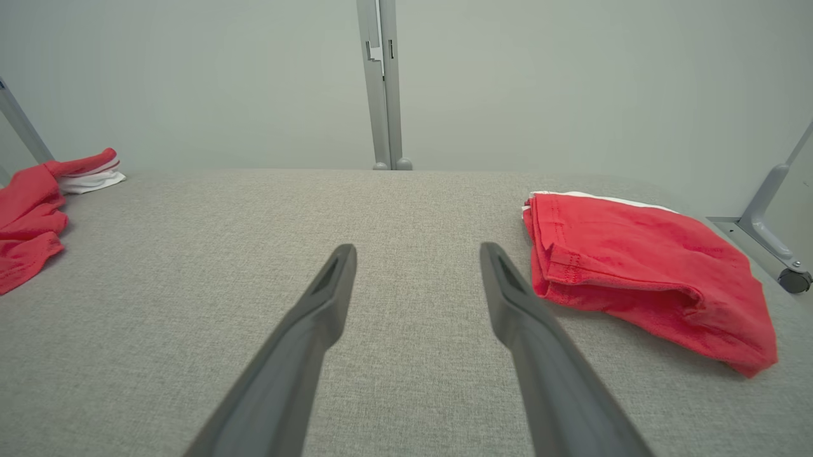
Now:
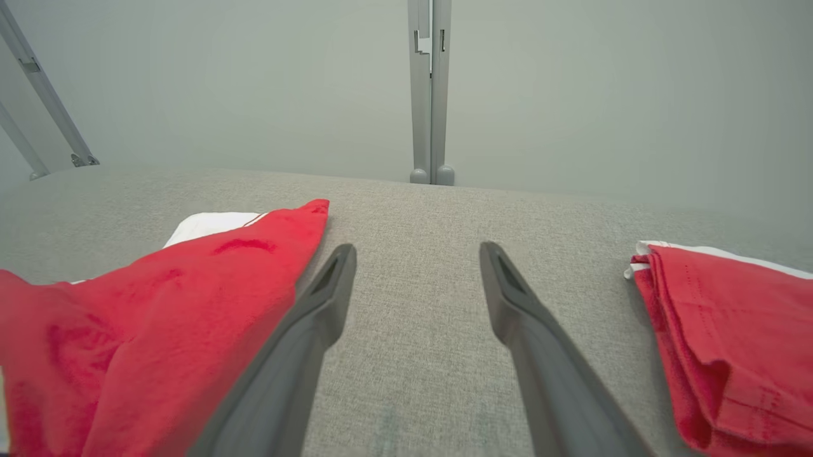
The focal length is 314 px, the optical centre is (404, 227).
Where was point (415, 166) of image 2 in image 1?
[377, 160]
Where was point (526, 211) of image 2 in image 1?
[458, 182]
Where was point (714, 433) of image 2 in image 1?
[550, 284]
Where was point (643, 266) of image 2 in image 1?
[528, 207]
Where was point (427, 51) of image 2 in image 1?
[378, 58]
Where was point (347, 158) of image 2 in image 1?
[314, 156]
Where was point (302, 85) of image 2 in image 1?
[268, 91]
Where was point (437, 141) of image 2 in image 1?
[394, 136]
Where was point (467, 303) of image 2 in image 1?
[410, 241]
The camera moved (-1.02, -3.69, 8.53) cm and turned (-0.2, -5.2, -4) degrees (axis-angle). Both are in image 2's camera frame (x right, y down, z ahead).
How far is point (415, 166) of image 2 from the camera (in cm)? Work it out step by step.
Match in image 1: (377, 160)
Lens distortion: small
With the camera's turn undone = (377, 160) rotated by (0.2, 5.2, 4) degrees = (410, 158)
Disparity in y = 158 - 166 = -8 px, too small to triangulate
Estimated depth ~ 68.1 cm
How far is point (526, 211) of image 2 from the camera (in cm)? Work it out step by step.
Match in image 1: (458, 182)
Lens distortion: small
With the camera's turn undone = (458, 182) rotated by (0.2, 5.2, 4) degrees = (491, 185)
Disparity in x = 491 - 526 = -35 px
Pixels from centre = 491 - 404 = 87 px
Depth = (focal length * move right - pixels from centre * move ahead) / disparity = (314 * (-1.02) - 87 * 8.53) / (-35) = (-320.28 - 742.11) / (-35) = -1062.39 / (-35) = 30.4 cm
